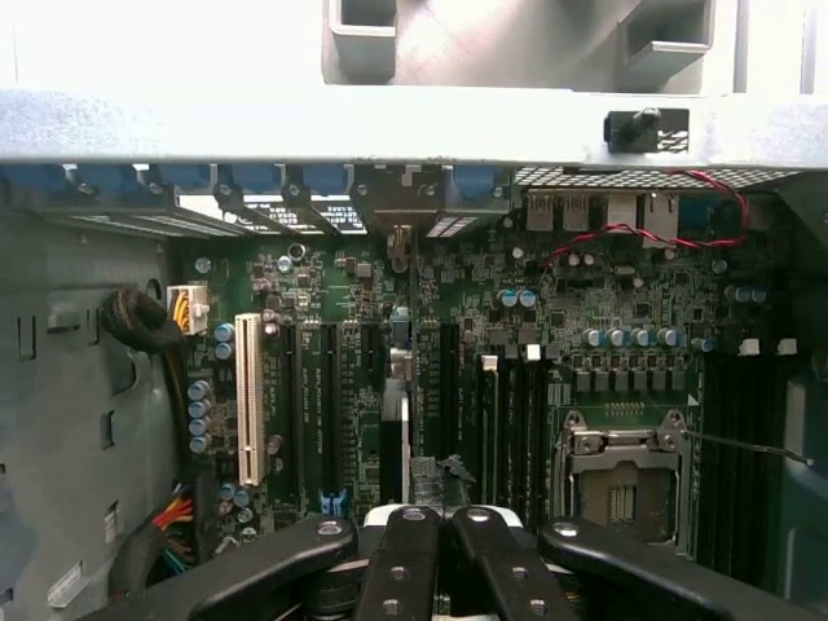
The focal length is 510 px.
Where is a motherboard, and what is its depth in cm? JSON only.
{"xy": [496, 356], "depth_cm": 25.0}
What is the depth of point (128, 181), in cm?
14.3
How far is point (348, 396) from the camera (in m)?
0.27
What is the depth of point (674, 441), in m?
0.27
